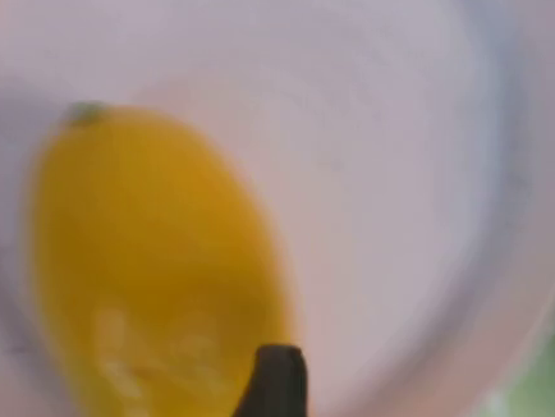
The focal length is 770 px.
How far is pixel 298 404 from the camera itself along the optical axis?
0.093m

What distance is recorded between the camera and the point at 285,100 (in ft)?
0.704

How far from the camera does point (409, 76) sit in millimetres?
213

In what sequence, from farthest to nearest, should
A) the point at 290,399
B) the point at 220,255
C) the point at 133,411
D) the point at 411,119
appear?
the point at 411,119 → the point at 220,255 → the point at 133,411 → the point at 290,399

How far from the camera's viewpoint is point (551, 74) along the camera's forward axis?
205 mm

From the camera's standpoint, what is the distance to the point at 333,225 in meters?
0.221

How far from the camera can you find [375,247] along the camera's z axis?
0.730 feet

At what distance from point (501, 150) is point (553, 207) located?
0.021m

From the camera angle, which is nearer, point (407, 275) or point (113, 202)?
point (113, 202)

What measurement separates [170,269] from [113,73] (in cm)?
6.2

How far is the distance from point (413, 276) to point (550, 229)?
3.8 centimetres

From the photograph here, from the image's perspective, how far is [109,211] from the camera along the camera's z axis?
180 millimetres

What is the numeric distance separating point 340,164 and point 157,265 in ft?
0.208

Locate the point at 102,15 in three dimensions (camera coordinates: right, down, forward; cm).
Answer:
(-4.7, -5.1, 20.9)

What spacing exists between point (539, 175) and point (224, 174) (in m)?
0.085

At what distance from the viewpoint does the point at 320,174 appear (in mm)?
218

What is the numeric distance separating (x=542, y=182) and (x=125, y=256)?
0.113 metres

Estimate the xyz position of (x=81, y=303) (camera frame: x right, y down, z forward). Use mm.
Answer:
(-46, 22, 179)

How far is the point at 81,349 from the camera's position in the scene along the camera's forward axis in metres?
0.179

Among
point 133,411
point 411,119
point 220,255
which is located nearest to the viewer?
point 133,411

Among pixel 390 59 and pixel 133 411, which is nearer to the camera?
pixel 133 411

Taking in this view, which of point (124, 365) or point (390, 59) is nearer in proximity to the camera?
point (124, 365)

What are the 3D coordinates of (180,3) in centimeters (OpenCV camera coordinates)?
(-2.6, -5.4, 20.9)
